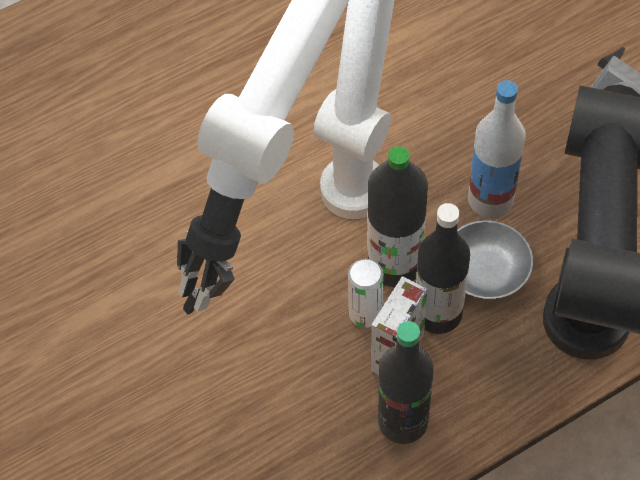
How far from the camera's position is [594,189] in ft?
5.98

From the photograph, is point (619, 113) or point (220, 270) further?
point (619, 113)

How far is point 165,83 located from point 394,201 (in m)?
0.61

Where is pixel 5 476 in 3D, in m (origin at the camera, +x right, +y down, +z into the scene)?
(-0.468, 0.352, 1.993)

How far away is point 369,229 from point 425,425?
30.7 cm

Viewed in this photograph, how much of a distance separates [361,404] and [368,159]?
37.5 centimetres

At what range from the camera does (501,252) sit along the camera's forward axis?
2.16 m

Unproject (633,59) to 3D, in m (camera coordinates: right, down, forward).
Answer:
(0.550, -0.317, 2.348)

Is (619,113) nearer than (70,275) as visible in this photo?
Yes

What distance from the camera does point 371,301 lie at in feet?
6.63

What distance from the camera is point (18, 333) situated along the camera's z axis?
211.3 cm

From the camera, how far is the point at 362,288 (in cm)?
198.6

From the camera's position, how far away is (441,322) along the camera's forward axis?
2056 mm

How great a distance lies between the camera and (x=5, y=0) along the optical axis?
3.46m

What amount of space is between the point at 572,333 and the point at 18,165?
966 millimetres

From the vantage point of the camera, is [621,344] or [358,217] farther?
[358,217]

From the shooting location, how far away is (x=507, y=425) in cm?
201.0
